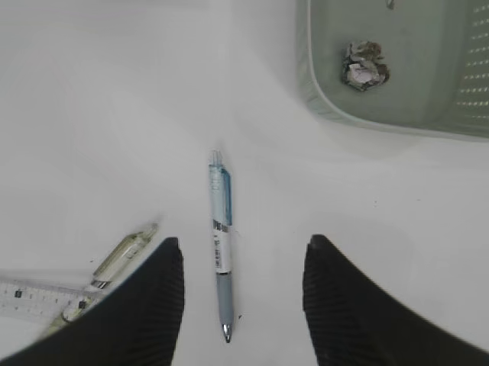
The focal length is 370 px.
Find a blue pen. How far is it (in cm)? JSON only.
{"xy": [220, 240], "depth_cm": 28.7}
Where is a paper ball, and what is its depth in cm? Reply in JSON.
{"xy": [364, 65], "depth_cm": 27.0}
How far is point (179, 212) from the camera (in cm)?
29.4
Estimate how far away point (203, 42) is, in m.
0.292
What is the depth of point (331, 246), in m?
0.107
